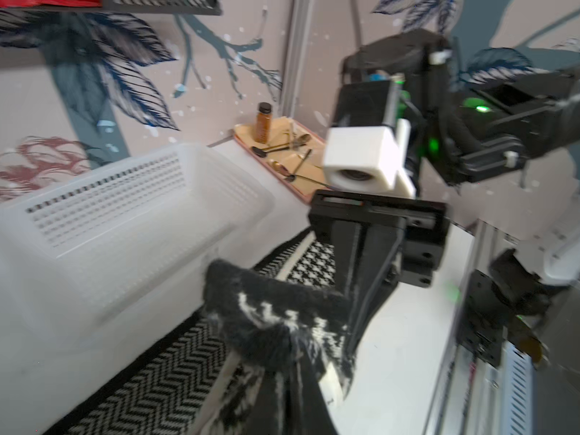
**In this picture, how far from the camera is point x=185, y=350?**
13.8 in

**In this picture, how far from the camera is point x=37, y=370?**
12.1 in

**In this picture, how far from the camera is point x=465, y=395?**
15.2 in

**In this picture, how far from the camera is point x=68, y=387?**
11.9 in

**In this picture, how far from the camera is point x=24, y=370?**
12.0 in

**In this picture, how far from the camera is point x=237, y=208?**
20.1 in

